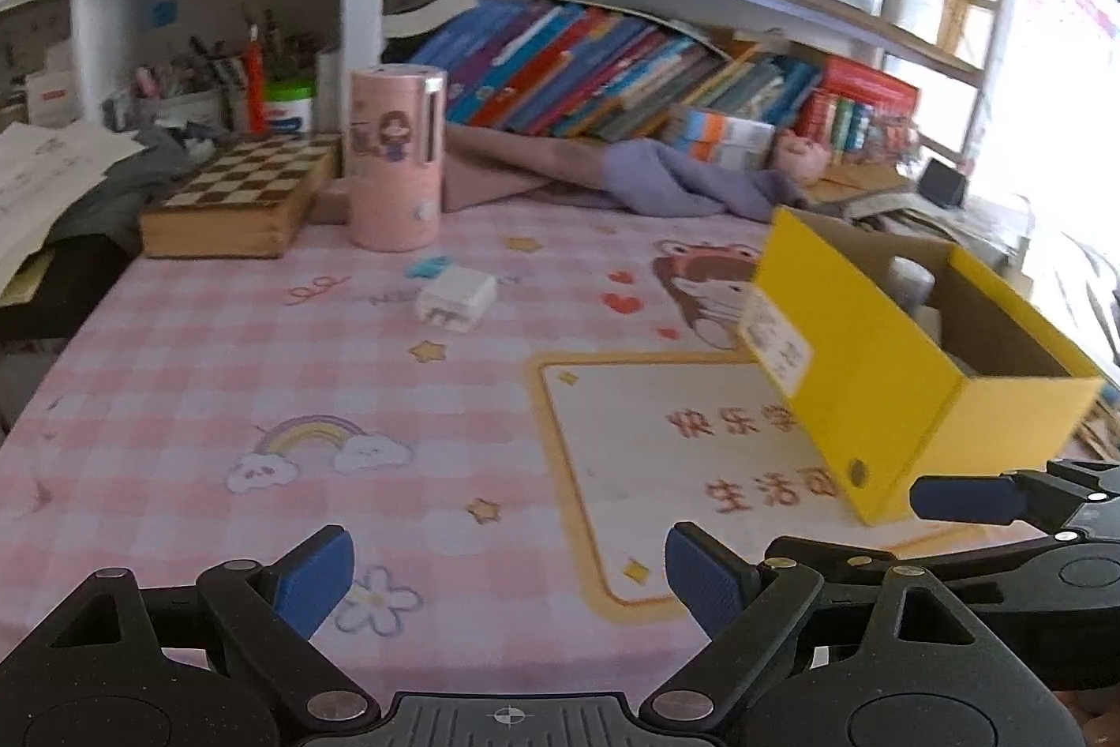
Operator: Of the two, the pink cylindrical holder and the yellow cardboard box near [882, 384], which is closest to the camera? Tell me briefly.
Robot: The yellow cardboard box, it seems.
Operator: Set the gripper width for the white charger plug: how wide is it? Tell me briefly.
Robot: About 5.3 centimeters, judging by the image.
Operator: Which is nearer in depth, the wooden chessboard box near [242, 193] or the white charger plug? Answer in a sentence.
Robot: The white charger plug is in front.
